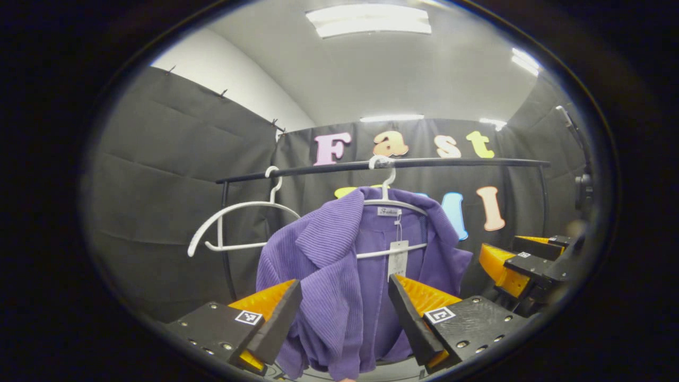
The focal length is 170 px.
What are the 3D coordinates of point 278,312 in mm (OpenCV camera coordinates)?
(-37, 84, 75)

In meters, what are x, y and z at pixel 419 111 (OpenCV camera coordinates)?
(1.314, -1.524, 2.253)

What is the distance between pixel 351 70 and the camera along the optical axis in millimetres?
1665

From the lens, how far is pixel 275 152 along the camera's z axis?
1.330 metres

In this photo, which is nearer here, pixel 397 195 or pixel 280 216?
pixel 397 195

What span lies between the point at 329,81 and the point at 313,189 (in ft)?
6.253

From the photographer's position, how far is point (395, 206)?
1.045 ft

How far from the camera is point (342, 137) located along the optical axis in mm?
1233

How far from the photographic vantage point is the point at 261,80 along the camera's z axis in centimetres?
145.3

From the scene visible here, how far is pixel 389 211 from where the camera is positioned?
30.8 cm

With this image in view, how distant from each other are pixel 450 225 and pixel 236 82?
6.602 ft

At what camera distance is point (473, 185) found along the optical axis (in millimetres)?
732

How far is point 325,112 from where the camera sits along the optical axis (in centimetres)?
262.1

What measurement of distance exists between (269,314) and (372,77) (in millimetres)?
2549

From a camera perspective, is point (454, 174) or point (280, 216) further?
point (280, 216)

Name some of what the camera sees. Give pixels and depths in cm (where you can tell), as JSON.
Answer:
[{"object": "black rail", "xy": [451, 162], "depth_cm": 28.5}, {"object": "empty white hanger", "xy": [233, 225]}, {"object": "purple ribbed jacket", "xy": [339, 281], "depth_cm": 18.9}]

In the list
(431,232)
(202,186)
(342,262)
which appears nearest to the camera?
(342,262)

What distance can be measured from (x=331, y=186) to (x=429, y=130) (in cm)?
84.2
